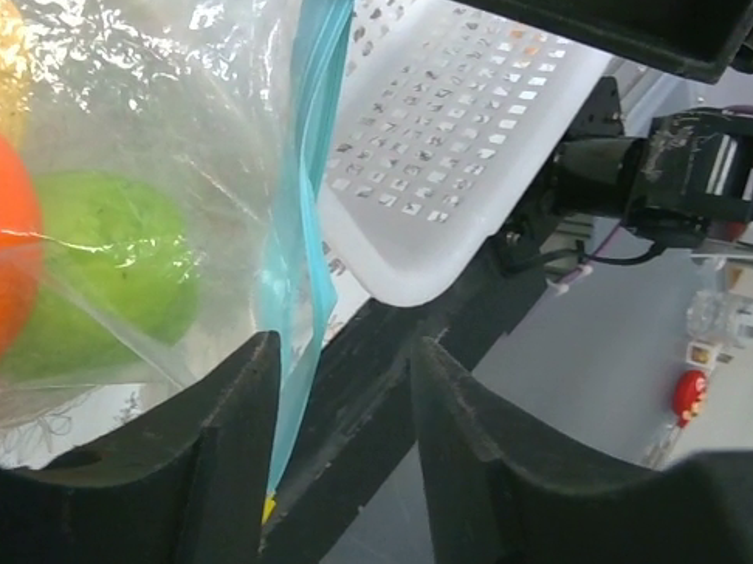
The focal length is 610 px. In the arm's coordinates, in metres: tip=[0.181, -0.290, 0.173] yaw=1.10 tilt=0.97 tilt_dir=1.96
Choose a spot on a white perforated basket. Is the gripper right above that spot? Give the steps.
White perforated basket: pixel (462, 96)
Spot straight below the gripper: (98, 264)
Error right in the image ≈ 0.165 m
Error up in the image ≈ 0.075 m
Image right, in the arm's axes = (cos(yaw), sin(yaw)) = (cos(1.10), sin(1.10)) = (0.454, 0.891)
Image up, in the arm's axes = (-sin(yaw), cos(yaw)) = (-0.891, 0.454)
Move = error right × image right + error up × image up = 0.165 × (0.454, 0.891) + 0.075 × (-0.891, 0.454) = (0.008, 0.181) m
New position = tip + move = (0.181, -0.290) + (0.008, 0.181) = (0.189, -0.109) m
Length of the move = √(0.008² + 0.181²) = 0.181 m
Lined up (within 0.02 m)? 0.181 ≥ 0.02, so no
